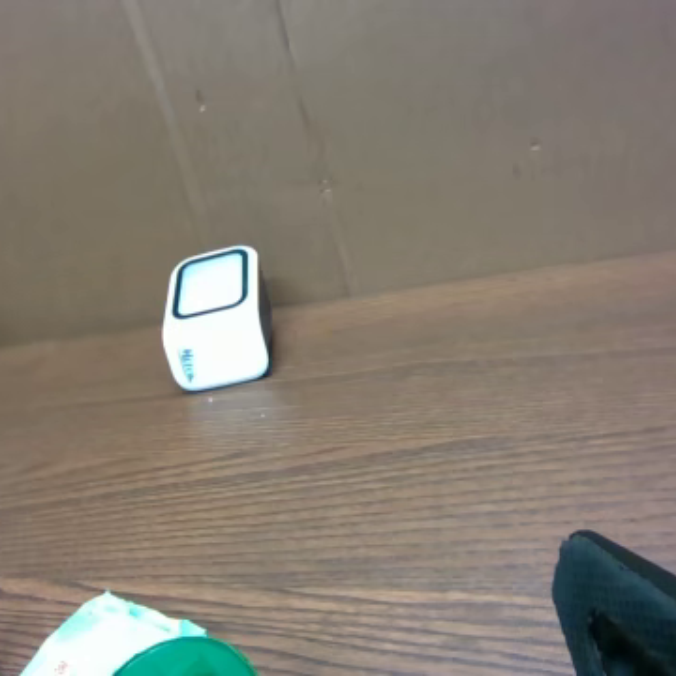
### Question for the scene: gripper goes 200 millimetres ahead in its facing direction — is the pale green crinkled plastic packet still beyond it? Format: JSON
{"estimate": false}

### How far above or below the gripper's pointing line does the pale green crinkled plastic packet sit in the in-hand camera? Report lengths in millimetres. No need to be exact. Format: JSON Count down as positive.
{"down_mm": 176}

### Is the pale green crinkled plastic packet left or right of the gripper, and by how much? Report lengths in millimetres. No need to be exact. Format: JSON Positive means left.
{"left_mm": 75}

